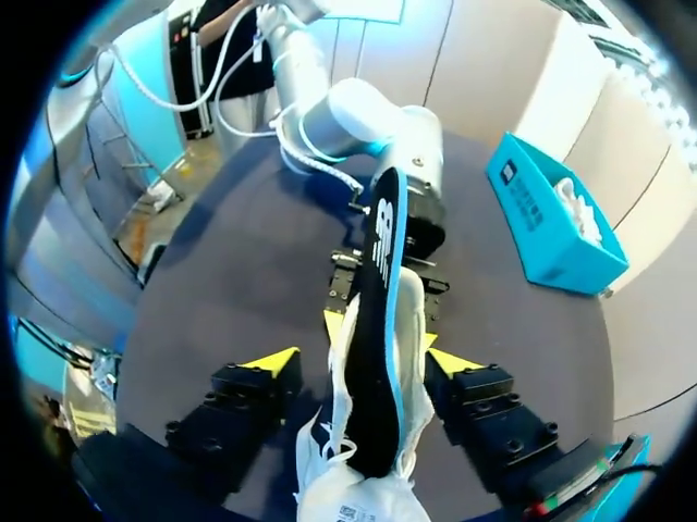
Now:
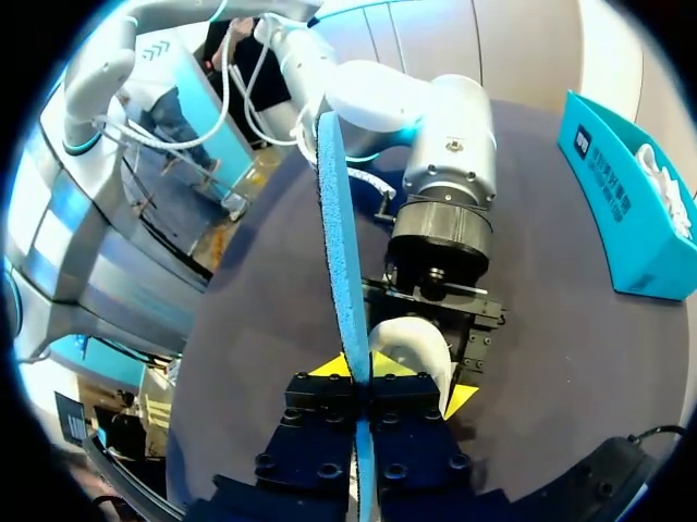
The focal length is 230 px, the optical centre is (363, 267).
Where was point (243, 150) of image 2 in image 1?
[178, 138]
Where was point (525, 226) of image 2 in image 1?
[453, 230]
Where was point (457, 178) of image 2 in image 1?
[417, 185]
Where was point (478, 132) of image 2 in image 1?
[434, 154]
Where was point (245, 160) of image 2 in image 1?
[178, 149]
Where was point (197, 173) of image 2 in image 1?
[133, 153]
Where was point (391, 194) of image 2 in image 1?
[360, 190]
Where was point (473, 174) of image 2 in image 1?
[429, 184]
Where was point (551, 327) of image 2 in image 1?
[478, 302]
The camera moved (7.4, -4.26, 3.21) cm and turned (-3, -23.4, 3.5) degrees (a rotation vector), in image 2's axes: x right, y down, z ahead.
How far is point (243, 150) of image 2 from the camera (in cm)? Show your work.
In image 1: (178, 138)
Lens distortion: too large to triangulate
Depth ≈ 206.1 cm
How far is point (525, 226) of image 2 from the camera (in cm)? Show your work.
In image 1: (453, 230)
Lens distortion: too large to triangulate
Depth ≈ 25.2 cm
